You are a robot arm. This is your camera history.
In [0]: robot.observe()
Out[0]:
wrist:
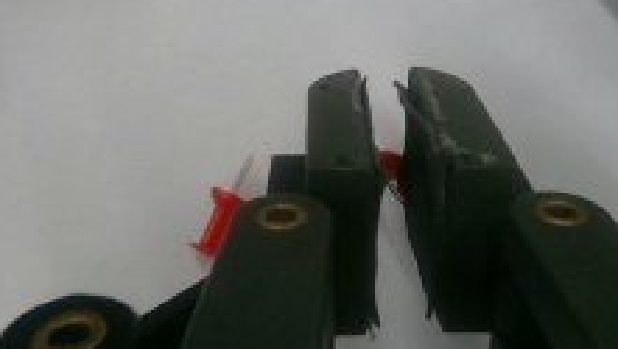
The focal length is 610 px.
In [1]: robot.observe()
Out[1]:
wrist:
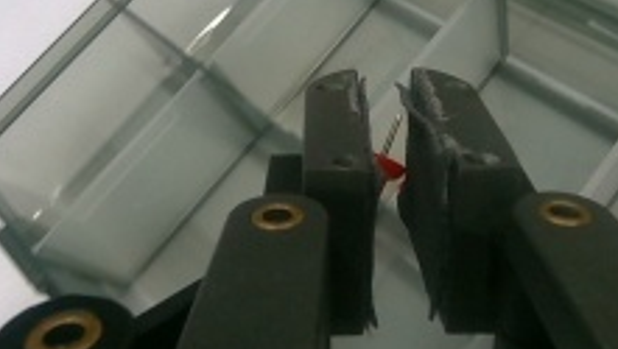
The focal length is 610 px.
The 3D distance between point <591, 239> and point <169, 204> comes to 0.136 meters.
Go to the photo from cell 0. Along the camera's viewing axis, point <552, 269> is 0.063 meters out.
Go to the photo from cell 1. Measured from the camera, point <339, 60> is 0.198 meters away.
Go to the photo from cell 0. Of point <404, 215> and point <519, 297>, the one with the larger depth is point <404, 215>.
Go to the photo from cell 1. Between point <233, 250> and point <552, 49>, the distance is 0.142 meters.
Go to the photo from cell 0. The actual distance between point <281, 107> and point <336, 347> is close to 0.053 meters.
